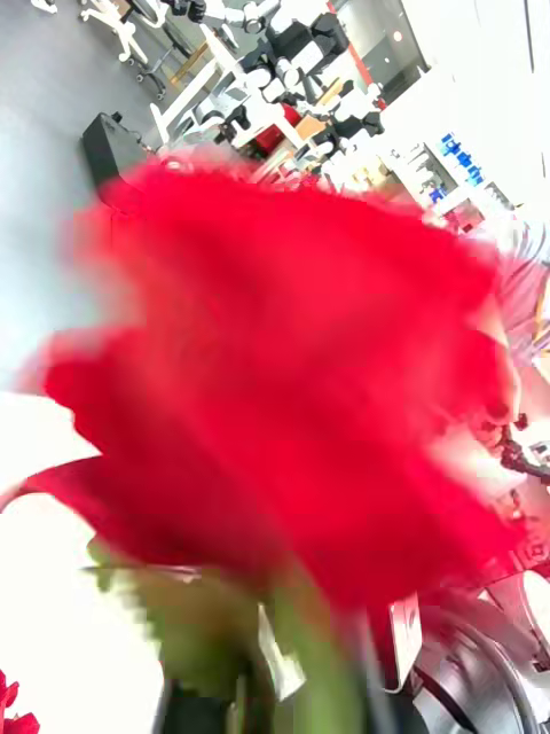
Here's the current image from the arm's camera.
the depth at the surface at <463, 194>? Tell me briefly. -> Looks like 5.53 metres.
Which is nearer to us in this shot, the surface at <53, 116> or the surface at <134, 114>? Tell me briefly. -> The surface at <53, 116> is closer to the camera.
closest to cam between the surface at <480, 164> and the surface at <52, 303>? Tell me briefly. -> the surface at <52, 303>
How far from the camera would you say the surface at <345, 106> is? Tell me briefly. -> I'd estimate 3.48 metres.
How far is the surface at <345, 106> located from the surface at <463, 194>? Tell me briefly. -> It's about 2.72 metres.
